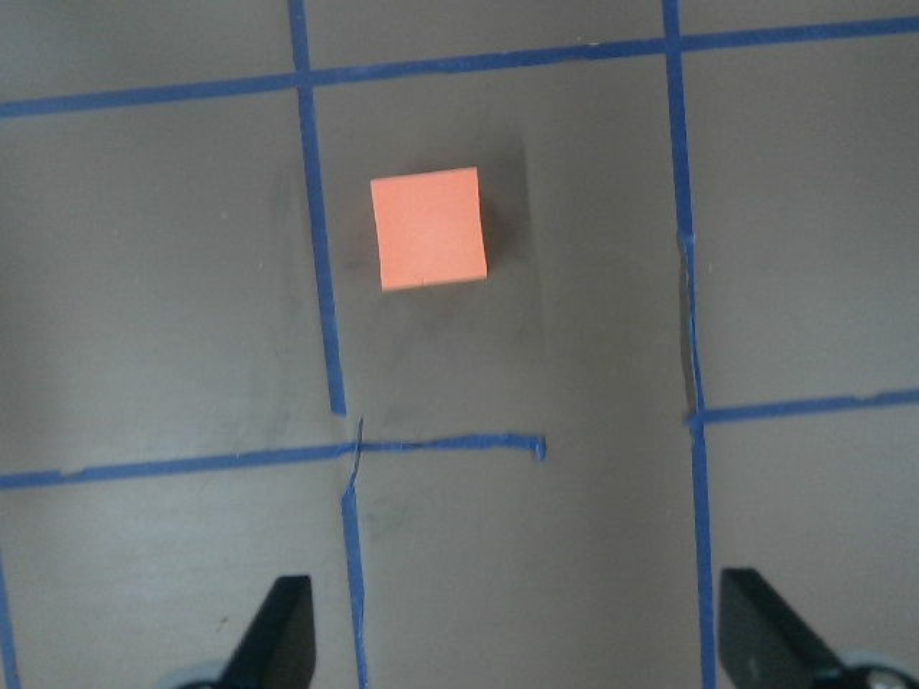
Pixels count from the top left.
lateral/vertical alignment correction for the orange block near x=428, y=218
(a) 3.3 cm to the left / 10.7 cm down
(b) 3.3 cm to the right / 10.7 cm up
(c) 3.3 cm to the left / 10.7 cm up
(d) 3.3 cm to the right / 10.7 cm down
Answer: (c) 3.3 cm to the left / 10.7 cm up
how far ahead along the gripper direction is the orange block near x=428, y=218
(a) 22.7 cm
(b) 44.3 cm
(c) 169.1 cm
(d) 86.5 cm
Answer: (a) 22.7 cm
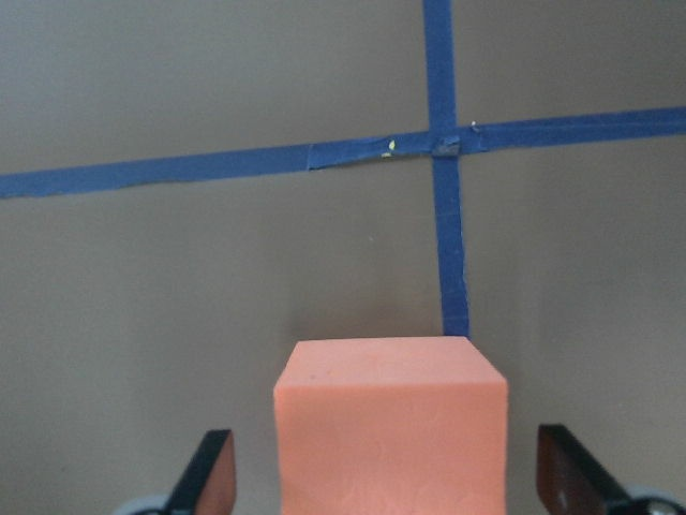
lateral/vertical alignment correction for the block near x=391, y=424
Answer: 0.0 cm to the right / 1.9 cm up
